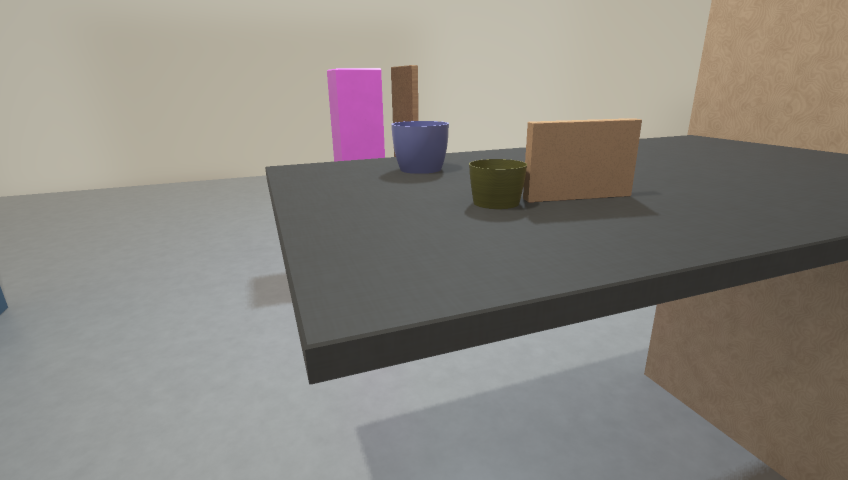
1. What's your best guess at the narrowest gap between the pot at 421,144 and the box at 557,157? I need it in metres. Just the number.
0.211
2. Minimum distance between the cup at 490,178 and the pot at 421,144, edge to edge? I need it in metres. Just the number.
0.173
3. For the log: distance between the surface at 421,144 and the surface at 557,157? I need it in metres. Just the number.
0.255
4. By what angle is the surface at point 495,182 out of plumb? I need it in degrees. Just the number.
7
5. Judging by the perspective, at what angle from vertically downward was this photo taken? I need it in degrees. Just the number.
70
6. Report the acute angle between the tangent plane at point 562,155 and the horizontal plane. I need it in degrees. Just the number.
90
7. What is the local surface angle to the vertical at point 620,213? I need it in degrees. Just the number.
90
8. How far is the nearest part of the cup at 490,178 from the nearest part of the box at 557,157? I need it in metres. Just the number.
0.005
